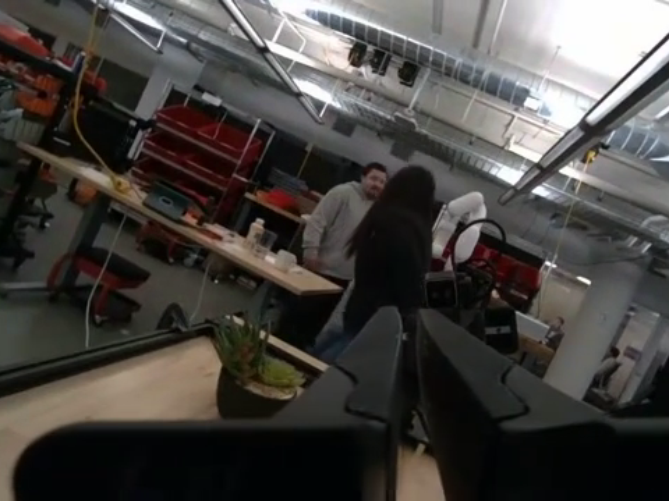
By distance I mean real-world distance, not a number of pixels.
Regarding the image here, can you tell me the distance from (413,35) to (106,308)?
9.913 ft

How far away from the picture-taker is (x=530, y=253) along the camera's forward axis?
4.577 m

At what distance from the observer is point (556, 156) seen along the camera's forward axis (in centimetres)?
352.7

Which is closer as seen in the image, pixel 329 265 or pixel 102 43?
pixel 329 265

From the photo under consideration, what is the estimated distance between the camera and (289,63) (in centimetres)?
474.6

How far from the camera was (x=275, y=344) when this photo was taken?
912 millimetres

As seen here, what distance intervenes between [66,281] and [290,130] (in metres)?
2.929

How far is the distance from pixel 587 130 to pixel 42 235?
13.190 ft

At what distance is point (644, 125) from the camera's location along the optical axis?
3.193 metres

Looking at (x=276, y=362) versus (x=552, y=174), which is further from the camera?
(x=552, y=174)

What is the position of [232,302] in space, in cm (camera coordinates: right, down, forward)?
(-92.2, 47.5, 417.1)

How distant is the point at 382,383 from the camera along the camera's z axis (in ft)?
0.220

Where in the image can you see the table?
(283, 270)

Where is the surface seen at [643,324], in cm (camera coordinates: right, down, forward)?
(318.6, 77.0, 439.8)

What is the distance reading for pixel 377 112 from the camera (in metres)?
4.828

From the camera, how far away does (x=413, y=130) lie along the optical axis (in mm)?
4824

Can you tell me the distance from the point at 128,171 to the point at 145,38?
2646 mm

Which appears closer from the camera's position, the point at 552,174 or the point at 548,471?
the point at 548,471
